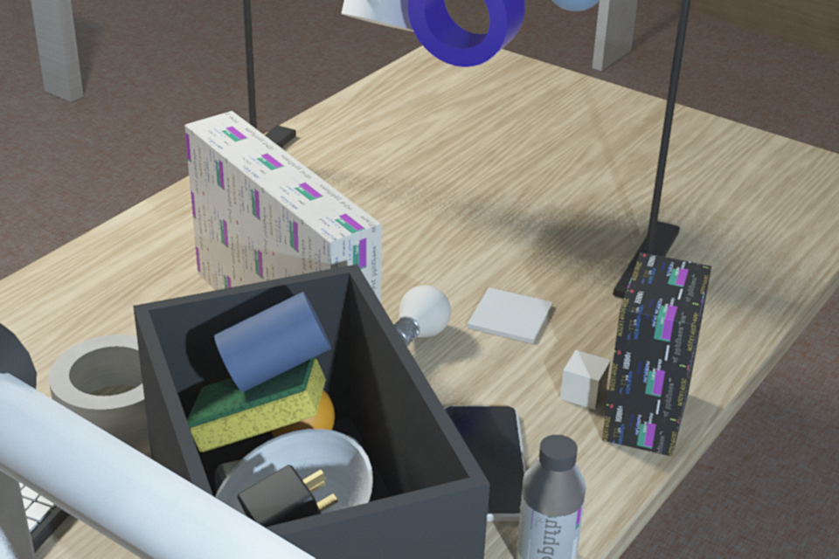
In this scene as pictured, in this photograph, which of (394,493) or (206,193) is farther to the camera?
(206,193)

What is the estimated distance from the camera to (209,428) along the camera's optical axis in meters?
1.07

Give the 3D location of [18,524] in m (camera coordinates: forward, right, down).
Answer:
(0.714, -0.220, 0.135)

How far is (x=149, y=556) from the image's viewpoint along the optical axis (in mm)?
624

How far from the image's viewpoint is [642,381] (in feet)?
3.86

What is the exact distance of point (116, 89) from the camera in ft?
11.77

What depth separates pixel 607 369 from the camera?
1.27 meters

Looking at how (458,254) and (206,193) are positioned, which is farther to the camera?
(458,254)

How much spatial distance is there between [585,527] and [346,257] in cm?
32.1

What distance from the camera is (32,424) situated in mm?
639

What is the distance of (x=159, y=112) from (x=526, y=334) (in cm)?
232.9

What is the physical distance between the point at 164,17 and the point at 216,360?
10.001 ft

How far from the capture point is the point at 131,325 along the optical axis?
1362 mm

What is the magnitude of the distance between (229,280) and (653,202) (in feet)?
1.54

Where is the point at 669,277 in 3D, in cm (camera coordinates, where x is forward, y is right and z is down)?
(118.6, 22.7, -0.2)

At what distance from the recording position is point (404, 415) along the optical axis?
1.07m

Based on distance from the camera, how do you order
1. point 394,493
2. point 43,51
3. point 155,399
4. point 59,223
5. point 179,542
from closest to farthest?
point 179,542 < point 155,399 < point 394,493 < point 59,223 < point 43,51
